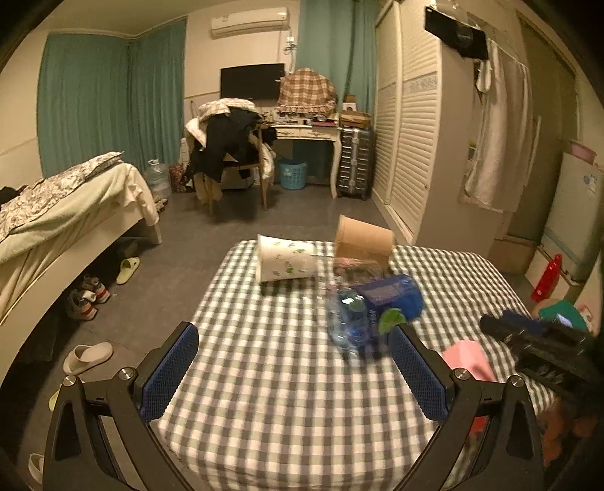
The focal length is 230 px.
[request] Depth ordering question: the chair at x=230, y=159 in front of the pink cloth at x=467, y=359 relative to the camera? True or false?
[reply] False
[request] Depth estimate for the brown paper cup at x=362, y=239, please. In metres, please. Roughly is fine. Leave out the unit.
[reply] 0.34
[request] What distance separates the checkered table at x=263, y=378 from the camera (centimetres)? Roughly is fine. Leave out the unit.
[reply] 22
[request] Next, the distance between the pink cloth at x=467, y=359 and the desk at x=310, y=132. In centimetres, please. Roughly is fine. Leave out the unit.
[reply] 215
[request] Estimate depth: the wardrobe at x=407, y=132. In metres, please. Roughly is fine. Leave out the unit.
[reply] 1.34
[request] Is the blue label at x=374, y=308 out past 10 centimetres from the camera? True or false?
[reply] True
